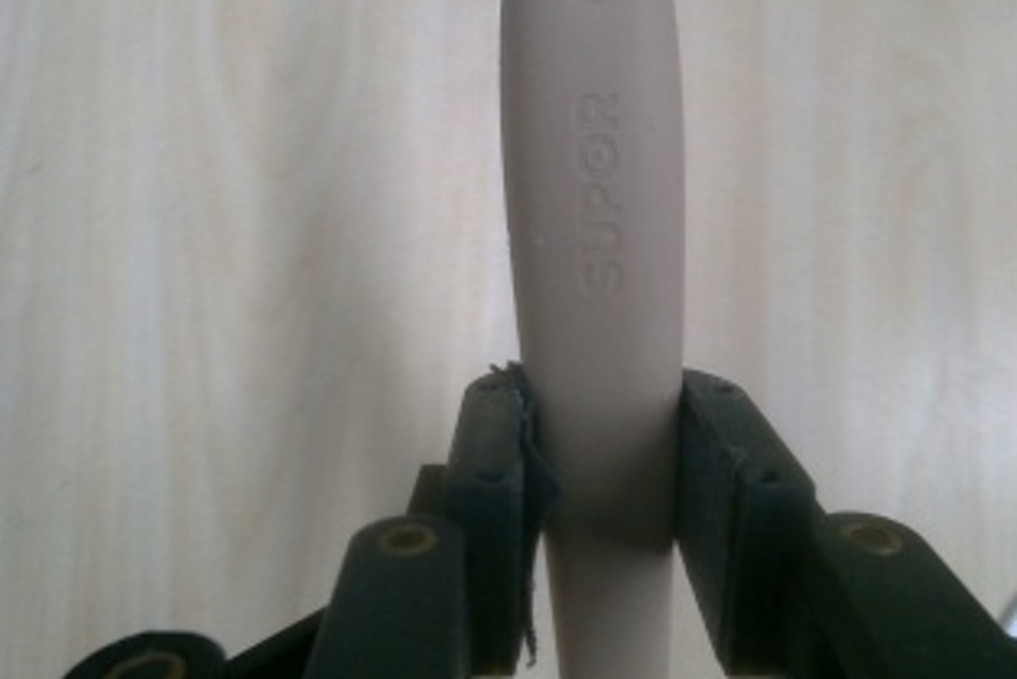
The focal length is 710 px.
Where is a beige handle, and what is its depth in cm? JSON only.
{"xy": [589, 50], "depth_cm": 8.2}
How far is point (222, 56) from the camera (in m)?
0.16
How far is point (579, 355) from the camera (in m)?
0.09
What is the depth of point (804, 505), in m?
0.07
